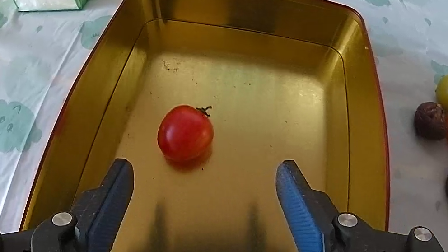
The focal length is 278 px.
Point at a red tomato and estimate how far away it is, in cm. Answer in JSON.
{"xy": [185, 132], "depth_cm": 15.6}
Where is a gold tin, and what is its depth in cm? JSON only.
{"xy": [242, 11], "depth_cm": 20.6}
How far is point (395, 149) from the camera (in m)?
0.17
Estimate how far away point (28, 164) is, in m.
0.17
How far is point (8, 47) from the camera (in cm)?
23.2
